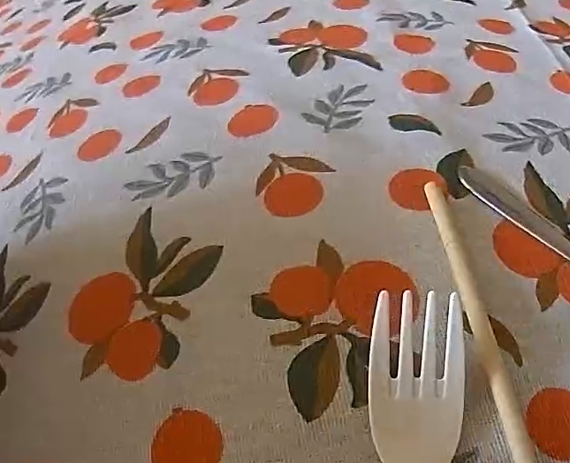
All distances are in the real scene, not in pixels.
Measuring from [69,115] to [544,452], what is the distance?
25.6cm

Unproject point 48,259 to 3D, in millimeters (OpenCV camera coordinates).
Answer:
(-90, 5, 193)

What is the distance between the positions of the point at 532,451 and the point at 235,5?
0.294 meters

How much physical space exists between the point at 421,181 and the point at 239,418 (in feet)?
0.339

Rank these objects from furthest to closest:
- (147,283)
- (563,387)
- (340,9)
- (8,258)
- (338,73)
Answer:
1. (340,9)
2. (338,73)
3. (8,258)
4. (147,283)
5. (563,387)

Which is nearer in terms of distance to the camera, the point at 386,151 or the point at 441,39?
the point at 386,151

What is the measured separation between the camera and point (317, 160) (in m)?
0.203

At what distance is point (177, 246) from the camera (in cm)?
18.4

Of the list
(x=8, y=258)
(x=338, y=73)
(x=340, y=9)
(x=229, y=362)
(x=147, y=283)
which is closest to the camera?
(x=229, y=362)

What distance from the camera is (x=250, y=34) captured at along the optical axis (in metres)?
0.284

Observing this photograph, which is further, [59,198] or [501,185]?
[59,198]

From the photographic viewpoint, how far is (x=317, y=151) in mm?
206

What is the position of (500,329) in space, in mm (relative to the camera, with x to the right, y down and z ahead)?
(61, 27, 145)

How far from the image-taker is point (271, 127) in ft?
0.724

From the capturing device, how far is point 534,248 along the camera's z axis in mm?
163

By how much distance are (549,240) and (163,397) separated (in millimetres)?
130

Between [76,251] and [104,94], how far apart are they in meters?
0.109

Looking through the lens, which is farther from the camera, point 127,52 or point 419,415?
point 127,52

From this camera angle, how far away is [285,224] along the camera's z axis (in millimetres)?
183

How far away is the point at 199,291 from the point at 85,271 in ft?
0.155

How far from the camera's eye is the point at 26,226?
0.209 meters

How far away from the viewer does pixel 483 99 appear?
22.1cm

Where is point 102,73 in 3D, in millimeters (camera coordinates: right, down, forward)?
(-103, -91, 284)
